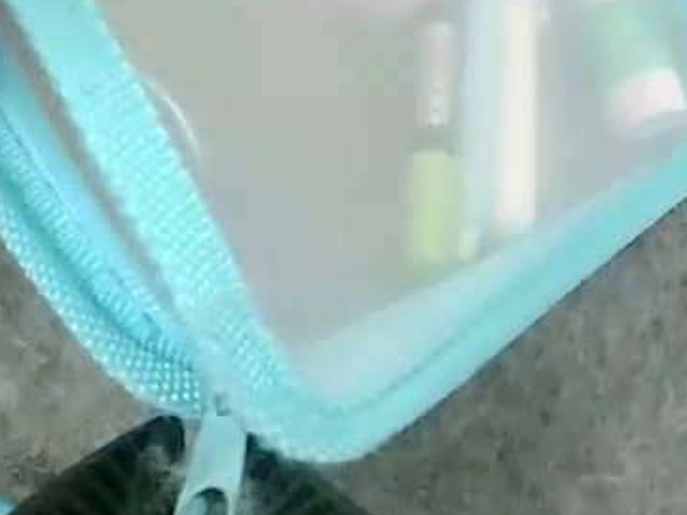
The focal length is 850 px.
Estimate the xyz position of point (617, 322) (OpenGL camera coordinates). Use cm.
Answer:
(8.8, -2.1, -28.4)

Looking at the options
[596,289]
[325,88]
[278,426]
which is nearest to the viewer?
[278,426]

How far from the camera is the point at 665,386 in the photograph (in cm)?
29.0

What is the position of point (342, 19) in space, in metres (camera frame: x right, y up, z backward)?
(-0.001, 0.064, -0.238)

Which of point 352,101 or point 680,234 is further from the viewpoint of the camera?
point 680,234

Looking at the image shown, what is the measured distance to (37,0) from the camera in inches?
4.62

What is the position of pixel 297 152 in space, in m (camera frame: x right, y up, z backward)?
(-0.012, 0.027, -0.225)

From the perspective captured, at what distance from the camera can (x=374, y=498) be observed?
25.8 centimetres

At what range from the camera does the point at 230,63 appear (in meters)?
0.22

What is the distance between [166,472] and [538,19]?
19.8 centimetres

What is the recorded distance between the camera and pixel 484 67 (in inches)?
10.12

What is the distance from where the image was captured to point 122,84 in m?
0.12

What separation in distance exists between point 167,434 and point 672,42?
0.23 m

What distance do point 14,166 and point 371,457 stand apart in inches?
5.89

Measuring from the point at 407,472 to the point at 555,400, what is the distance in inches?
2.12

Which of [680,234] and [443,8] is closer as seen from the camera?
[443,8]

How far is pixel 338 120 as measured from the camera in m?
0.23

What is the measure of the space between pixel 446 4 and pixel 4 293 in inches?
5.82

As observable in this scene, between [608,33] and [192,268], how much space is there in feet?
0.67

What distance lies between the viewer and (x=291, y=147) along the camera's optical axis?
0.735ft

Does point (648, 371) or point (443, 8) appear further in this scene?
point (648, 371)

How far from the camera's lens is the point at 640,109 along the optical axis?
28.7 centimetres

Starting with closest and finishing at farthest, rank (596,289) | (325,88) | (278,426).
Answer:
(278,426) < (325,88) < (596,289)
